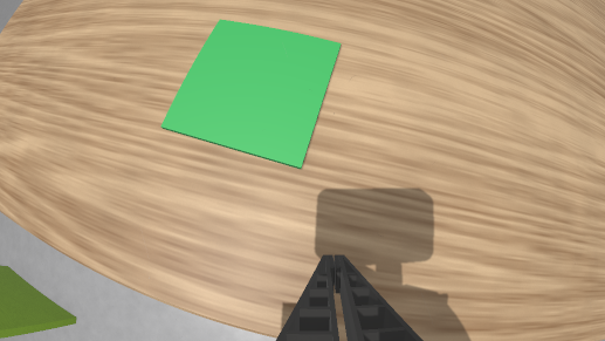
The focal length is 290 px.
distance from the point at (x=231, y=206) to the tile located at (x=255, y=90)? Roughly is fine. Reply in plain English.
As the crow flies, the point at (x=231, y=206) to the tile located at (x=255, y=90) is 76 mm.
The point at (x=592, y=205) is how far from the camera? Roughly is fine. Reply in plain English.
The point at (x=592, y=205) lies at roughly 164 mm from the camera.
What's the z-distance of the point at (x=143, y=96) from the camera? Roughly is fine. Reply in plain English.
Relative to the camera, the point at (x=143, y=96) sits at a depth of 187 mm.
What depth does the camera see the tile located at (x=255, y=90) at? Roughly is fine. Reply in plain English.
In this image, the depth of the tile located at (x=255, y=90) is roughly 183 mm.
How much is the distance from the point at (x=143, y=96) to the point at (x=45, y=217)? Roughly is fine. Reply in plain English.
The Euclidean distance from the point at (x=143, y=96) to the point at (x=45, y=217) measures 125 mm.
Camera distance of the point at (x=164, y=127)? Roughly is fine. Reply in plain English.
Seen from the camera, the point at (x=164, y=127) lies at a depth of 176 mm.
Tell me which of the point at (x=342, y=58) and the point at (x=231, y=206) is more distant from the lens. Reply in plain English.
Of the point at (x=342, y=58) and the point at (x=231, y=206), the one farther from the camera is the point at (x=342, y=58).
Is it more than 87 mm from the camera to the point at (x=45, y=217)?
yes
